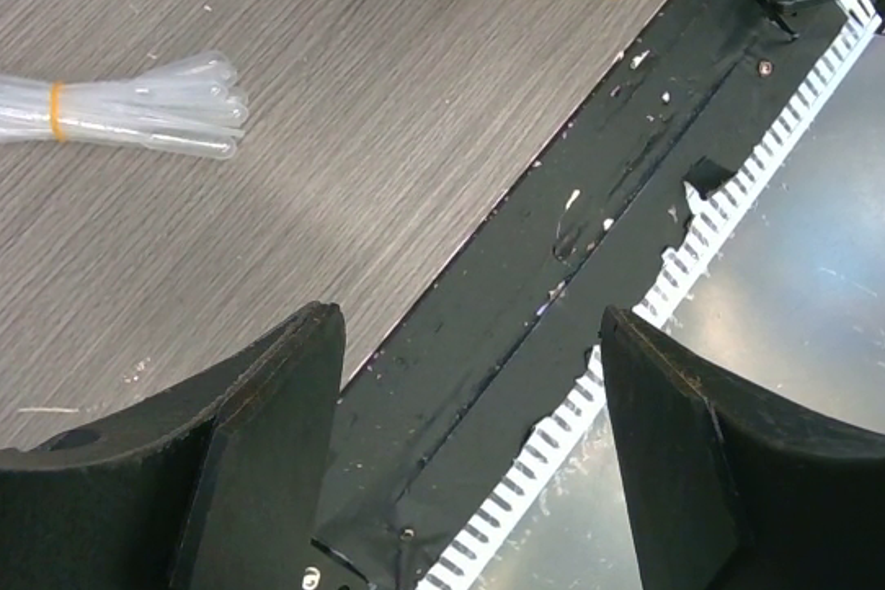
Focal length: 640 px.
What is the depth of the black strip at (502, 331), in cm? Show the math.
Actual span ≈ 40.6 cm
Edges: (332, 550), (756, 7)
Span in pixels = sqrt((756 - 332)^2 + (550 - 7)^2) = 689 px
Distance = focal length * actual span / span in pixels = 640 * 40.6 / 689 = 37.7 cm
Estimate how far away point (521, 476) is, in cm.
36.4
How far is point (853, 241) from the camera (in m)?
0.438
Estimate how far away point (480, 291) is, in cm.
35.4
